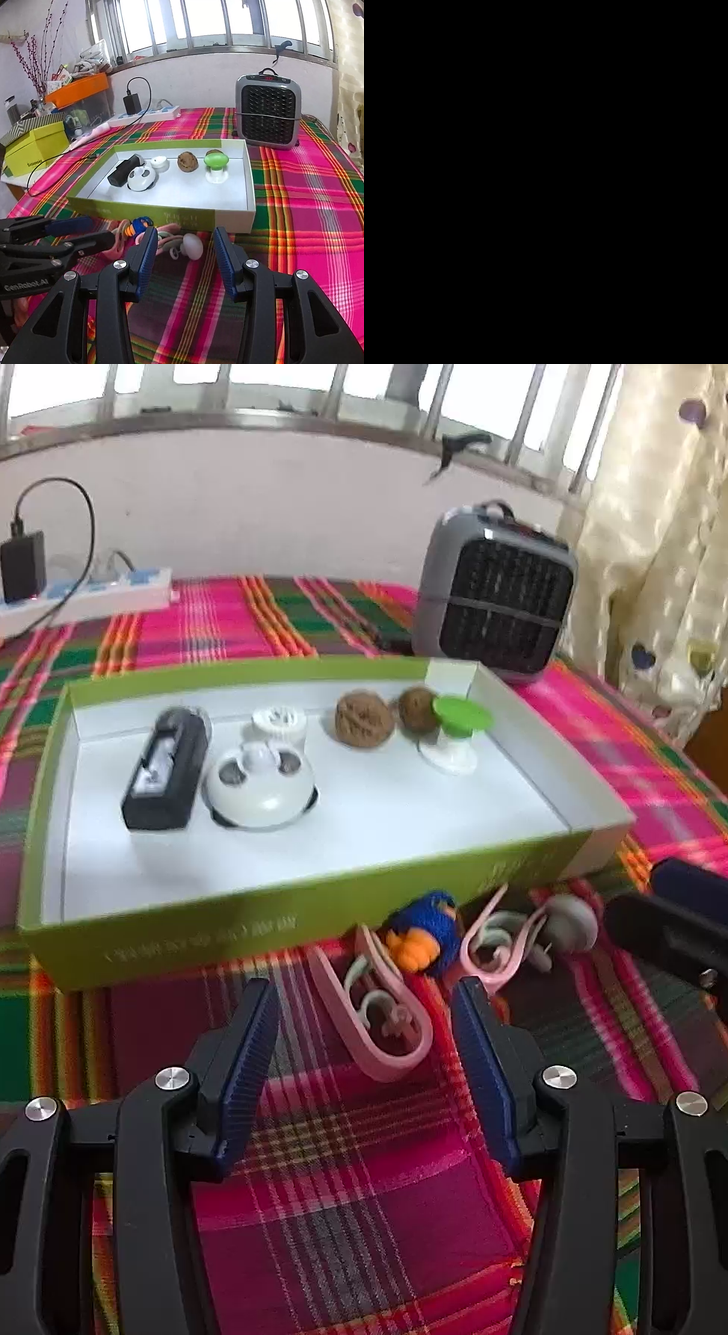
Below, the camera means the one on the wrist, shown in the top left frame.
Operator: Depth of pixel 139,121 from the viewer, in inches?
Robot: Around 20.0 in.
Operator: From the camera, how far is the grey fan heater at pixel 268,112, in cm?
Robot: Around 24.3 cm.
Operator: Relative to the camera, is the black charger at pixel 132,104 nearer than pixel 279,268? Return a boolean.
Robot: False
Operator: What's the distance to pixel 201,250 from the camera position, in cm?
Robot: Around 14.5 cm.
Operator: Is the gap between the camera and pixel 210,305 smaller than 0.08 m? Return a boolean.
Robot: False
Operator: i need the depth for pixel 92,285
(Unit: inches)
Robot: Around 2.5 in.
